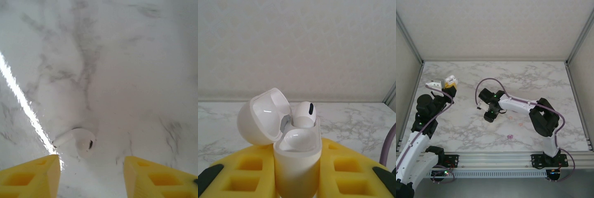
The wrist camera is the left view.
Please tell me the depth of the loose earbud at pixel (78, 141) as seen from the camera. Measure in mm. That's 130 mm.
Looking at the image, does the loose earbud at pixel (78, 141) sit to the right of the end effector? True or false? False
